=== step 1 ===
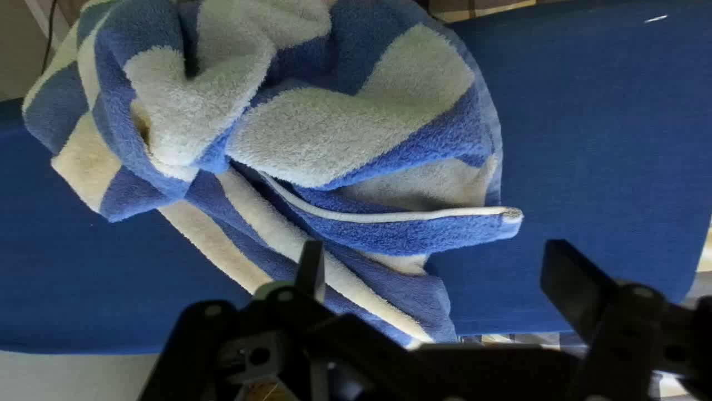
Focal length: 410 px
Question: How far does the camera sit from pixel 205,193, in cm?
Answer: 33cm

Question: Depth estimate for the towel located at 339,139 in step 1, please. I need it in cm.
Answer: 27cm

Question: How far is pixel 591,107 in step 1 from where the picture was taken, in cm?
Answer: 33cm

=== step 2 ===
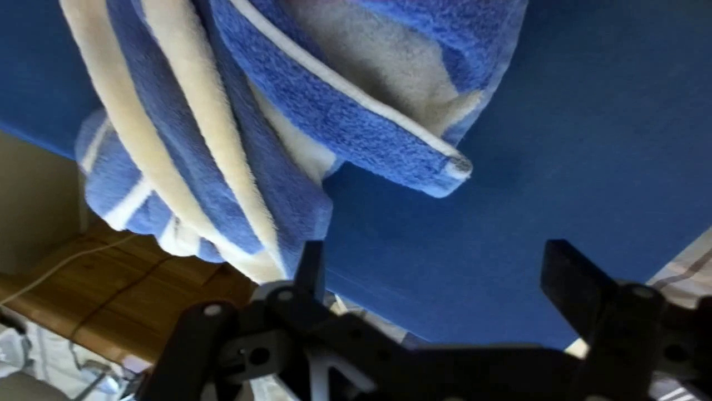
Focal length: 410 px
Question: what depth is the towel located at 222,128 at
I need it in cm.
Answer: 24cm

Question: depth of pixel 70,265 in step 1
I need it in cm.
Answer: 51cm

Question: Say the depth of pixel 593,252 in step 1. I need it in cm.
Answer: 41cm

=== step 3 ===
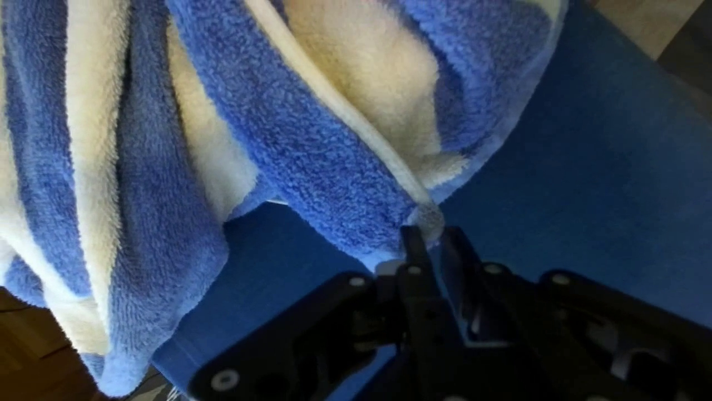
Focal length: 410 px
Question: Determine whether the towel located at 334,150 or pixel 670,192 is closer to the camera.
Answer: The towel located at 334,150

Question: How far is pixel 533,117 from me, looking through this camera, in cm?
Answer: 21cm

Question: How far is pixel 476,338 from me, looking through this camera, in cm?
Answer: 13cm

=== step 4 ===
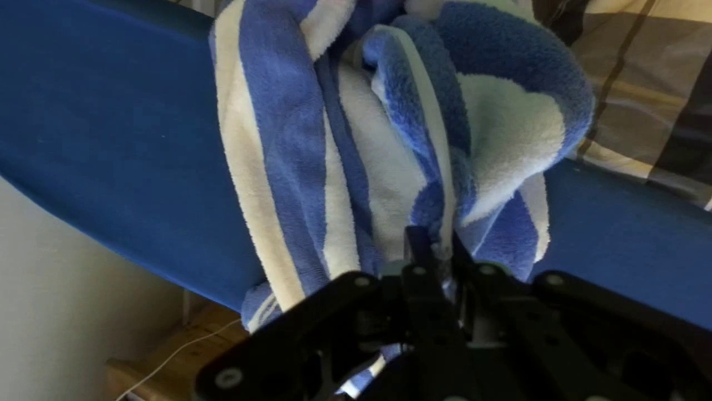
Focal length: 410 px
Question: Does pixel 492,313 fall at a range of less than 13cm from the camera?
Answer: Yes

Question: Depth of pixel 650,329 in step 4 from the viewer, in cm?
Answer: 10cm

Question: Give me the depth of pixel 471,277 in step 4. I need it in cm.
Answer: 13cm

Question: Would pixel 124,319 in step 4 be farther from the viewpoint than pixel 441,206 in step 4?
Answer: Yes

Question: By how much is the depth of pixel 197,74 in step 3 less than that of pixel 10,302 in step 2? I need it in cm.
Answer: 98cm

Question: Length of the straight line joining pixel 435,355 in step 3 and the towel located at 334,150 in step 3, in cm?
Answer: 9cm

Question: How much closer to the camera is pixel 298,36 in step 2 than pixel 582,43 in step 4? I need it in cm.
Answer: 22cm

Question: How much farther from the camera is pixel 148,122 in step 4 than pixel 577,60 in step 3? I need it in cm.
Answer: 28cm

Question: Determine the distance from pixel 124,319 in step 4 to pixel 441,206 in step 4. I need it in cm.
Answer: 181cm

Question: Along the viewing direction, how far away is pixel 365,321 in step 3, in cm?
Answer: 12cm

